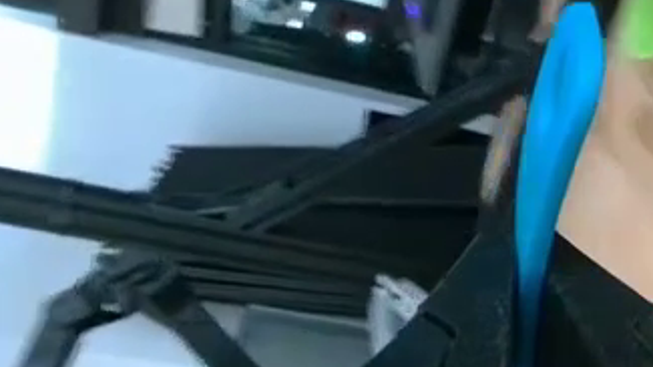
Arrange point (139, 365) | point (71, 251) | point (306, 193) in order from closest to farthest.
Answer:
point (306, 193), point (139, 365), point (71, 251)

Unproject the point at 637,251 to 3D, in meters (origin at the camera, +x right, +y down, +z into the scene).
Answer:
(0.169, 0.038, 0.333)

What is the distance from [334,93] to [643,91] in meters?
3.186

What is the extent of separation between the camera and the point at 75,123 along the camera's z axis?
11.853ft

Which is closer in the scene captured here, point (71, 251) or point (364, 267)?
point (364, 267)

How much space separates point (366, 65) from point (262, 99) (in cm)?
57.6

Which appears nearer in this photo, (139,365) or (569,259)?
(569,259)

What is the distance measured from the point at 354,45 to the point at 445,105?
2.998m

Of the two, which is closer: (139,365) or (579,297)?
(579,297)

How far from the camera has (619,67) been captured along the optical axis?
1.306ft

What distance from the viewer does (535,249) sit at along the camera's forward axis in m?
0.084

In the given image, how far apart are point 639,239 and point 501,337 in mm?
309

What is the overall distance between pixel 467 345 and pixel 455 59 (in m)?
0.799

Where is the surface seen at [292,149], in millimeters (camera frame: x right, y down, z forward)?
(-162, -185, 3567)

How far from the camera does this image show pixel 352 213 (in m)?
3.068

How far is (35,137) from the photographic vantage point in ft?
11.889

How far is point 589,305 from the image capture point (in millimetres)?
72

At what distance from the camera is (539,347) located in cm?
8.3

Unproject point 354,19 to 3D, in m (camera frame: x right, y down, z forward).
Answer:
(0.151, -0.836, 3.307)

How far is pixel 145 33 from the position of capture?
3.697 meters

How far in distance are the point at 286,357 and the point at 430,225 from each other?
4.103 feet

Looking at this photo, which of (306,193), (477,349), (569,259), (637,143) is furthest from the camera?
(306,193)

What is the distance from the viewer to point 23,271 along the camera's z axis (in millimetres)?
3165
